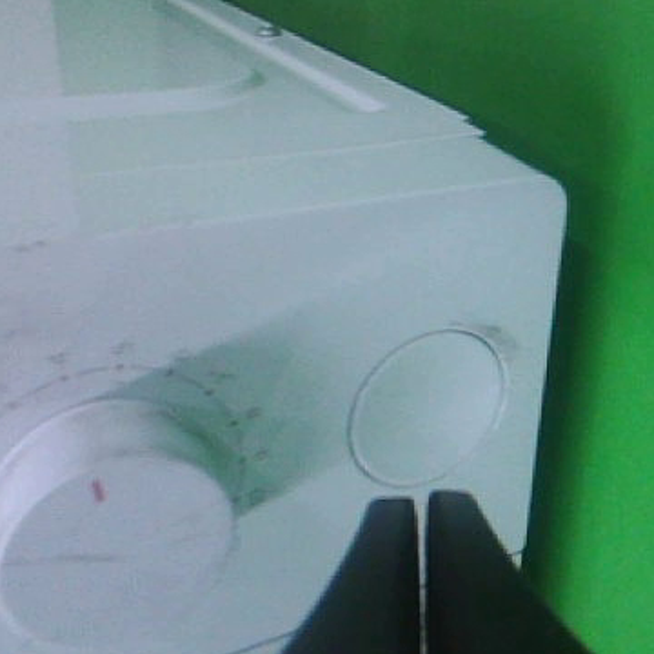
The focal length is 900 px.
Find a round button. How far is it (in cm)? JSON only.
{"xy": [429, 404], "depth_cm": 18.0}
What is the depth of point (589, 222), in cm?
19.4
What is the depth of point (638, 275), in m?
0.18
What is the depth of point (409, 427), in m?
0.18
